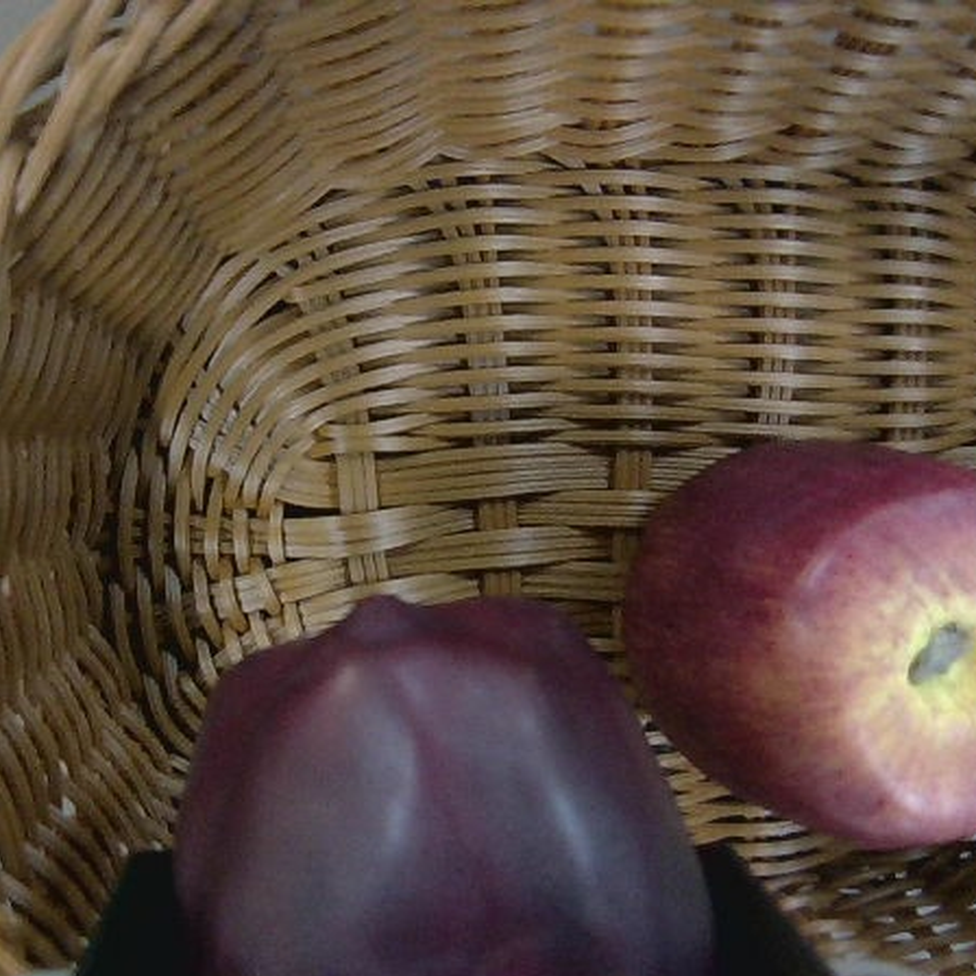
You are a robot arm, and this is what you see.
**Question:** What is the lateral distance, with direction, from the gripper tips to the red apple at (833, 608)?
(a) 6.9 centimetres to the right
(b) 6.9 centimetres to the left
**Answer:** a

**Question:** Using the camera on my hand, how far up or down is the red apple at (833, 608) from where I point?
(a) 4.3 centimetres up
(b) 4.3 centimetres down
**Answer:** a

